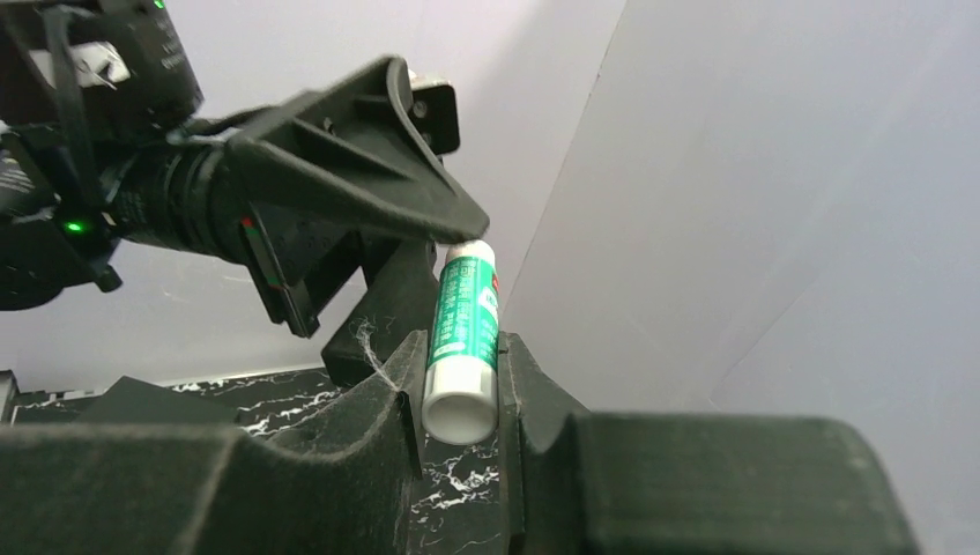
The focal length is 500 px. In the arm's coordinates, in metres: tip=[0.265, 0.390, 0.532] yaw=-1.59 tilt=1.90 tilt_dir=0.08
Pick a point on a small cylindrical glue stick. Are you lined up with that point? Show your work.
Small cylindrical glue stick: at (460, 375)
Spot straight below the gripper: (464, 341)
Gap right in the image ≈ -0.003 m
Gap up in the image ≈ -0.027 m
Image right, in the arm's axes = (cos(yaw), sin(yaw)) = (cos(-1.59), sin(-1.59)) = (-0.019, -1.000)
Image up, in the arm's axes = (-sin(yaw), cos(yaw)) = (1.000, -0.019)
Move = gap right × image right + gap up × image up = -0.003 × (-0.019, -1.000) + (-0.027) × (1.000, -0.019) = (-0.027, 0.004) m
Target = tip + move = (0.265, 0.390) + (-0.027, 0.004) = (0.238, 0.394) m
Distance to move = √((-0.027)² + 0.004²) = 0.027 m
Lined up (within 0.02 m)? 0.027 ≥ 0.02, so no
